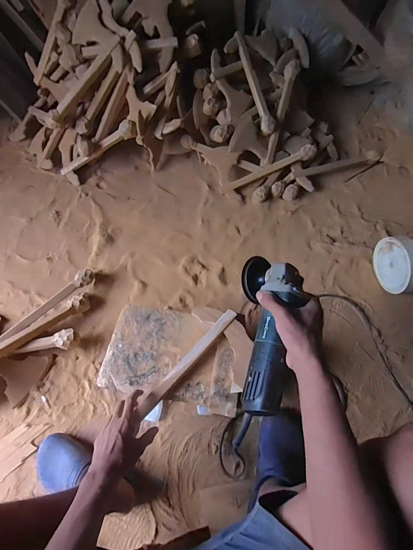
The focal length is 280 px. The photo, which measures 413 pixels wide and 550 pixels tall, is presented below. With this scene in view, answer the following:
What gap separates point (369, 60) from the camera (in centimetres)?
102.4

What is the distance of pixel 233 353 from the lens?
651mm

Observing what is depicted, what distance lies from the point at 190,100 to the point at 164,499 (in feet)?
4.135

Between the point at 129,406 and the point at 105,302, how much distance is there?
0.423m

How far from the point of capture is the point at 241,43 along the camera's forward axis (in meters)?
0.968

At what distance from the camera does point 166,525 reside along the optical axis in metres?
0.641

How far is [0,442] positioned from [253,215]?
102.5cm

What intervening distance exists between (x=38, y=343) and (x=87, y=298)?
7.14 inches

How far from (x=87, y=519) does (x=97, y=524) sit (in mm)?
24

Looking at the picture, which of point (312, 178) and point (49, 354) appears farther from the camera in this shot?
point (312, 178)

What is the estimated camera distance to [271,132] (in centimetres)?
100.1

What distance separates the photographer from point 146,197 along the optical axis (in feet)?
3.597

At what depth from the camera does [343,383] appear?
2.607 feet

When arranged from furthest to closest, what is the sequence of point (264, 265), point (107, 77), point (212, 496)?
point (107, 77) > point (212, 496) > point (264, 265)

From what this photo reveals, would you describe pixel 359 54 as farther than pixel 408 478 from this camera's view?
Yes

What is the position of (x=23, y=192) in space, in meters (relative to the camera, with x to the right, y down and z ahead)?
(-0.729, -0.330, 1.094)

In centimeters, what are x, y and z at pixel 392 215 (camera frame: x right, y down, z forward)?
(67.7, -21.5, 100.1)

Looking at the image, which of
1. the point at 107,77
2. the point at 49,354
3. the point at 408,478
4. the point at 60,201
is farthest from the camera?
the point at 60,201

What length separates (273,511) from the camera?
416 millimetres

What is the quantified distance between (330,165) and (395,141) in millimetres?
253

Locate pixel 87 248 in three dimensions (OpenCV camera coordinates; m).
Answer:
(-0.427, -0.094, 0.987)

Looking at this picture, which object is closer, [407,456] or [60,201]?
[407,456]

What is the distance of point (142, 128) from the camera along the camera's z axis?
963 millimetres
